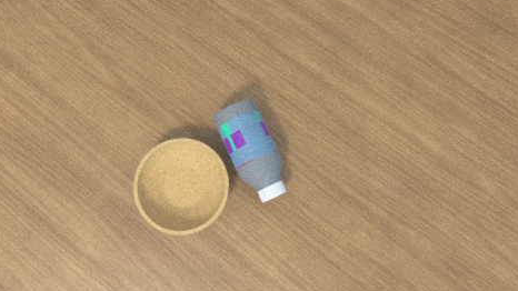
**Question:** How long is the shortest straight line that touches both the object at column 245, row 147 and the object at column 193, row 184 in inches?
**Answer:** 0.4 in.

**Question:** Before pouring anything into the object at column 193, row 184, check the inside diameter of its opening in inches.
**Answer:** 3.8 in.

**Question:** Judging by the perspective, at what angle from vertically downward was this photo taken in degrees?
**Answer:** 10°.

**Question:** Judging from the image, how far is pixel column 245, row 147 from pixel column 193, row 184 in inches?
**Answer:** 3.3 in.

